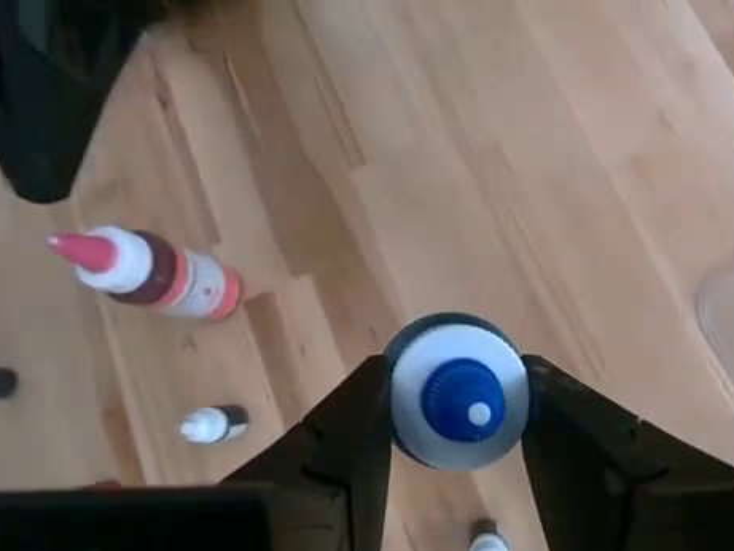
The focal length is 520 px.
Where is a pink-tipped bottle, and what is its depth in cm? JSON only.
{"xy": [155, 276], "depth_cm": 23.1}
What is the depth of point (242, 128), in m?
0.332
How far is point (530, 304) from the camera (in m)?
0.285
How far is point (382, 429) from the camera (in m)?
0.083
